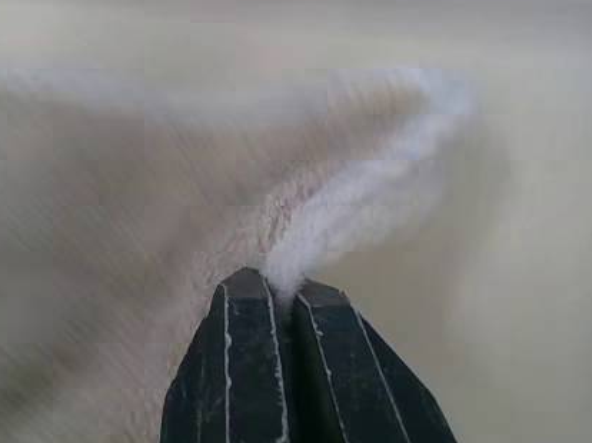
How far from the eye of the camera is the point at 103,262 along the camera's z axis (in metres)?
0.11

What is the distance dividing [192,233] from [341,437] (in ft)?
0.21

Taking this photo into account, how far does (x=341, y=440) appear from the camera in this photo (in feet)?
0.20

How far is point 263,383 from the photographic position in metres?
0.06

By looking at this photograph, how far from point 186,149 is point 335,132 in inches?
1.27

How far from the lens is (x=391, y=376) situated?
68 millimetres

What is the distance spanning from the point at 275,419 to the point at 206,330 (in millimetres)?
17

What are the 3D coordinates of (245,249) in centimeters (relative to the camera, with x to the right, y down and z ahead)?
(-1.0, 0.5, 10.9)

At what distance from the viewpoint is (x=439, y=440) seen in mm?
63

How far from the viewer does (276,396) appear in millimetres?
62

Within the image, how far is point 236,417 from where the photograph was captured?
0.06m

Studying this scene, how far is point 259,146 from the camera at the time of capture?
0.12 m

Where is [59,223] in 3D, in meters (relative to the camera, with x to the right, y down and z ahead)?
(-0.051, 0.000, 0.118)

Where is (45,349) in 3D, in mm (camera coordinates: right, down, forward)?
(-49, 25, 105)

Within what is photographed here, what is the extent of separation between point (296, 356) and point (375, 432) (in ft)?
0.05

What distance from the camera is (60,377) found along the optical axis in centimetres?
10.2
